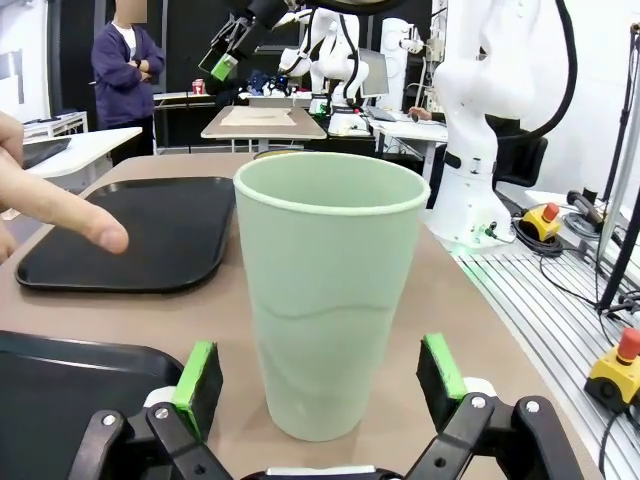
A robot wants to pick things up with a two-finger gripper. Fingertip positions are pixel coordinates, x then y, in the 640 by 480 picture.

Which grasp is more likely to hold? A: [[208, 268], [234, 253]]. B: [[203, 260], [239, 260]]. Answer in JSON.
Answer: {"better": "B", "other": "slips"}

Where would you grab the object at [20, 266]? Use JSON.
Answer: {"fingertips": [[98, 300], [112, 280]]}

